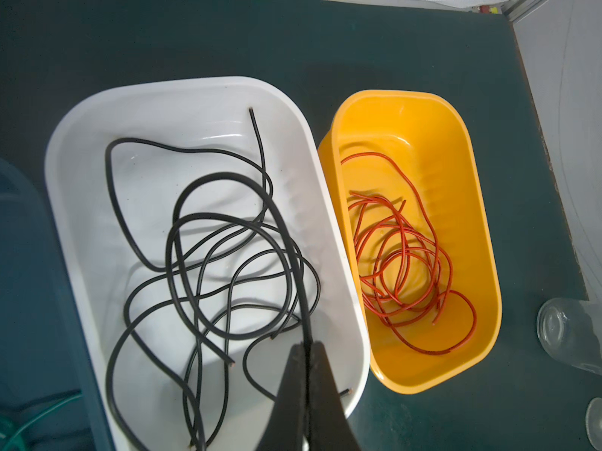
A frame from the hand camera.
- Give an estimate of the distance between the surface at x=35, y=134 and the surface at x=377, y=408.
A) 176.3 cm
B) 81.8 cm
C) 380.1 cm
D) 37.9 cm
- D
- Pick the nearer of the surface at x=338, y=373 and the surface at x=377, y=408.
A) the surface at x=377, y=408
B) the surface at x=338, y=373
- B
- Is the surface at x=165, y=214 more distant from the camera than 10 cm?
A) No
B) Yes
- B
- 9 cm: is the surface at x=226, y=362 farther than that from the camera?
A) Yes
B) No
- A
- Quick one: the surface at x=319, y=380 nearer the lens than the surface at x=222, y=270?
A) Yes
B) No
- A
